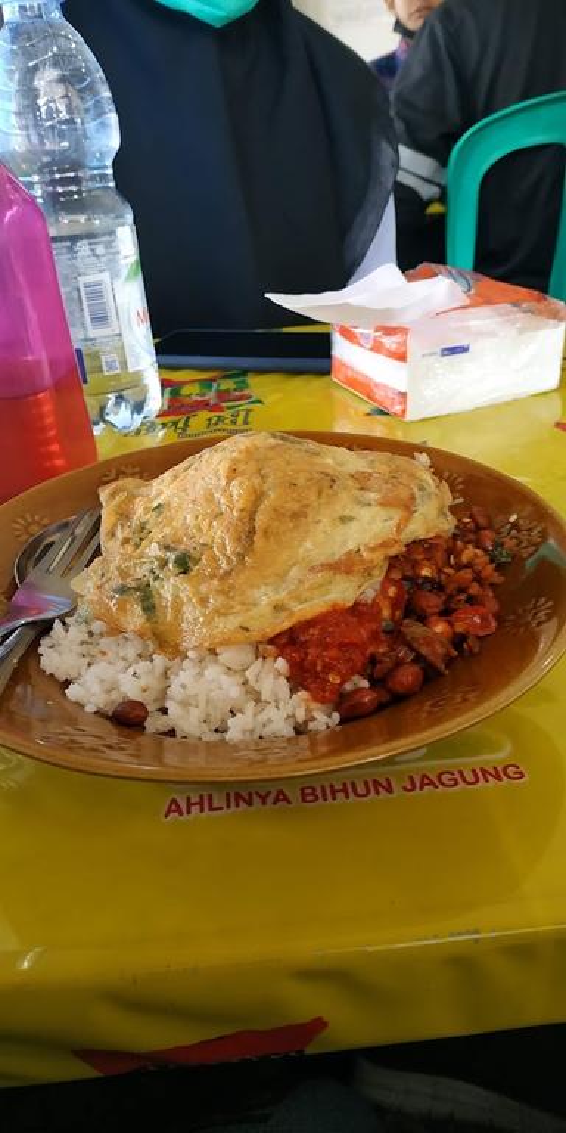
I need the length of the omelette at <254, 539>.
approximately 0.149 m
